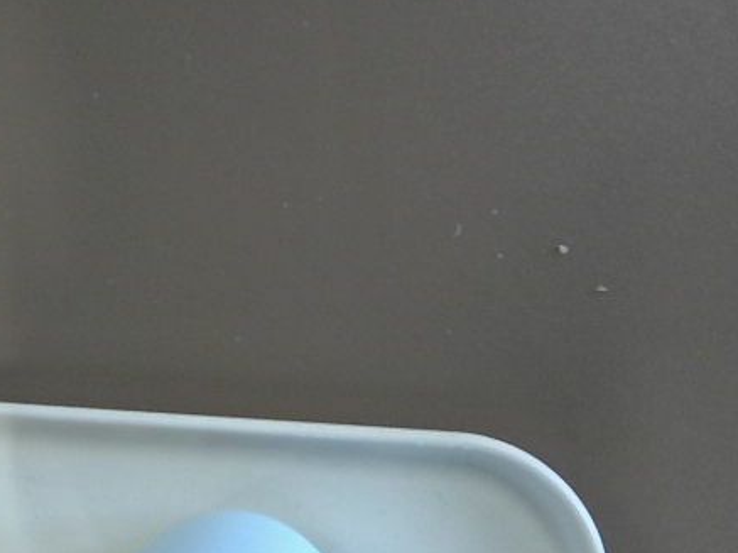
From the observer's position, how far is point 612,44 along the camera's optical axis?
194mm

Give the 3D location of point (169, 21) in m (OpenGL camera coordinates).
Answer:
(-0.053, 0.067, -0.206)

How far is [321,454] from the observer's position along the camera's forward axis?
198 millimetres

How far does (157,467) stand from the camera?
0.669 ft

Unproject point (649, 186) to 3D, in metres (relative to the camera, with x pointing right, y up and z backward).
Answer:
(0.066, 0.021, -0.192)

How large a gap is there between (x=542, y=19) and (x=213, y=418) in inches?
5.09

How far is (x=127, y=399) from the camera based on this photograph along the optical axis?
0.207m

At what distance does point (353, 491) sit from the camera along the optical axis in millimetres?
198

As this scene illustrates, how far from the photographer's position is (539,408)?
0.195 metres

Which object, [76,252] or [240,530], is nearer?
[240,530]

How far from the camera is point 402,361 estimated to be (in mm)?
199

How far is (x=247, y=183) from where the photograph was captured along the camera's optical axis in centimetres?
20.4

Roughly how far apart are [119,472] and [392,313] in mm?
86

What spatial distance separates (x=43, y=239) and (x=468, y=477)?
0.427 feet

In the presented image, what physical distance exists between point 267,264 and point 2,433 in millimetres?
89

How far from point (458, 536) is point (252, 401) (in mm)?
63

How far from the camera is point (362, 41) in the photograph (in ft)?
0.657

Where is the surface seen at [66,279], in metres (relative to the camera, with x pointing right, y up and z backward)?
(-0.083, -0.001, -0.209)

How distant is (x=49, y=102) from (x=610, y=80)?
0.145 meters
